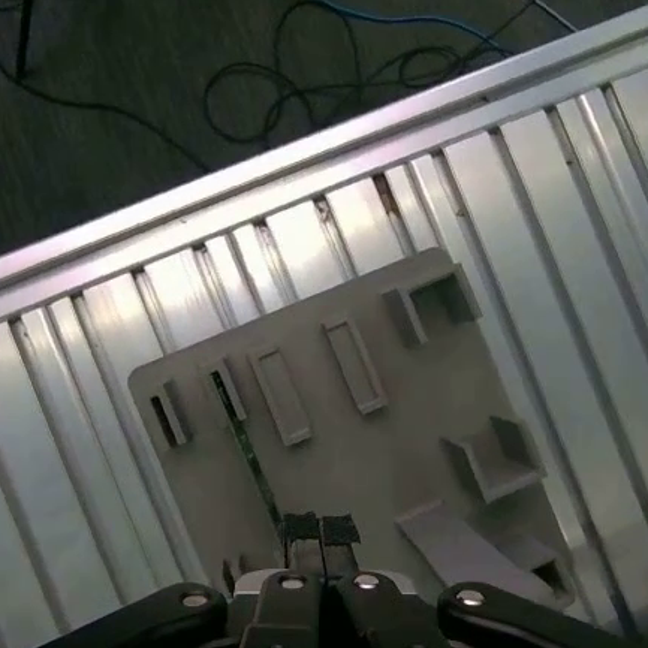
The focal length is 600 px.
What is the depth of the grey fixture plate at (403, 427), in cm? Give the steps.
Real span ≈ 19.8 cm
Edge pixels: (197, 547), (516, 419)
Span in pixels = √((516 − 197)² + (547 − 419)²) = 344 px
Distance = focal length × real span ÷ span in pixels = 600 × 19.8 ÷ 344 = 34.5 cm
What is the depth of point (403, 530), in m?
0.339
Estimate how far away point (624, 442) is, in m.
0.367
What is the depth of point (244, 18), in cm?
121.6
